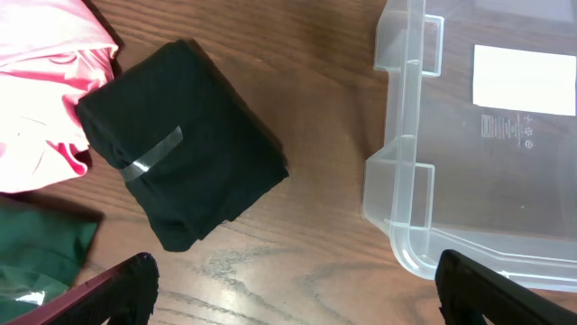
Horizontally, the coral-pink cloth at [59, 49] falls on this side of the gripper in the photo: left
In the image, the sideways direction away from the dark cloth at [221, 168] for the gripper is right.
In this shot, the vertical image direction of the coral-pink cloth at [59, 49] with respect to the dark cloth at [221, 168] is up.
